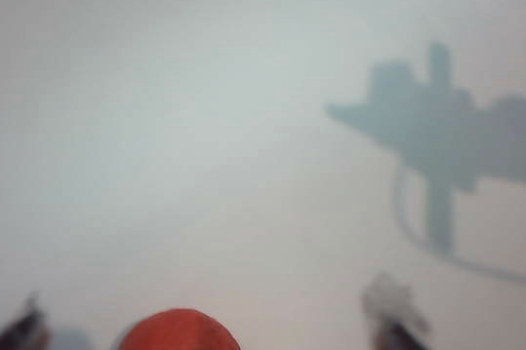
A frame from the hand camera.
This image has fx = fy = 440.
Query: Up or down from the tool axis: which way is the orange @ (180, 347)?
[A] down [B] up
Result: A
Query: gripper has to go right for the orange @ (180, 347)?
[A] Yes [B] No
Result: B
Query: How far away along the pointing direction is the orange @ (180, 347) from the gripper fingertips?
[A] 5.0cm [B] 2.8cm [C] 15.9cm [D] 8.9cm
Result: D
